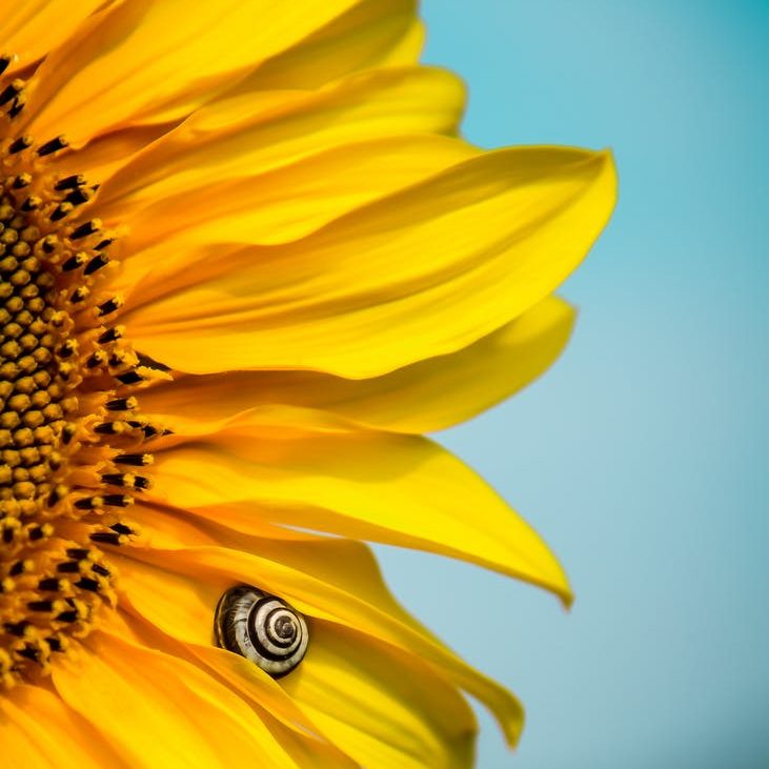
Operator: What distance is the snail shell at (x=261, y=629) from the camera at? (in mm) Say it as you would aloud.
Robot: two hundred fifty-three millimetres
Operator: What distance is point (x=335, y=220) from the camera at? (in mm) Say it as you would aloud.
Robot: two hundred sixty-two millimetres
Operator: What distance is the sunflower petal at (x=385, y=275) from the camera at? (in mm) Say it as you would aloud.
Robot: two hundred sixty-three millimetres
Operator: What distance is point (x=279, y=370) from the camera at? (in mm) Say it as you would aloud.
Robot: two hundred sixty-five millimetres
